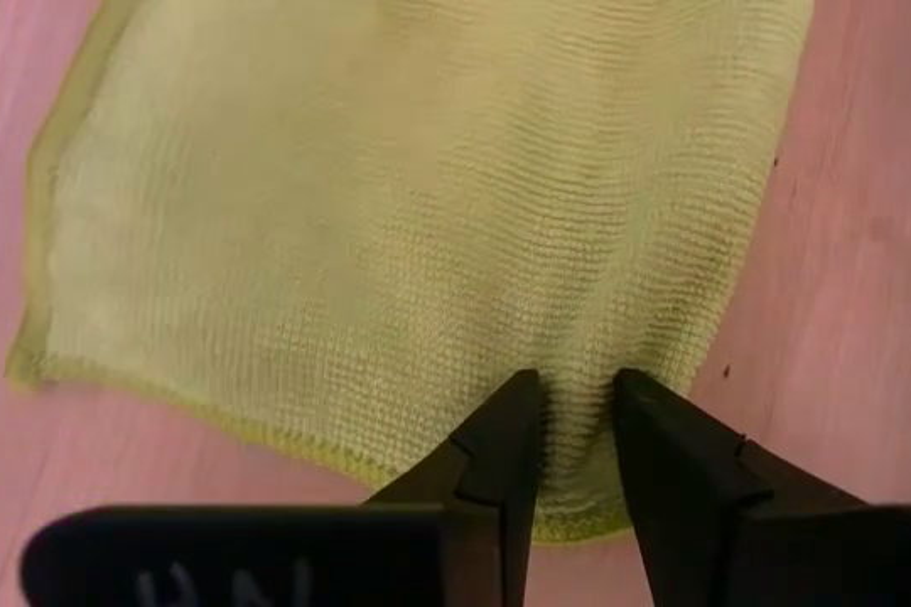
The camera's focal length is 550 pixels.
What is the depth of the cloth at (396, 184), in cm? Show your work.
Actual size ≈ 14.6 cm
Endpoints: (67, 83), (731, 288)
Size in the image = √((731 - 67)² + (288 - 83)²) = 695 px
Depth = focal length · actual size / size in the image = 550 · 14.6 / 695 = 11.6 cm
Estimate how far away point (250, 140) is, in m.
0.12
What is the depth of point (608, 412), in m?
0.11
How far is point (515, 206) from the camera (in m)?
0.11
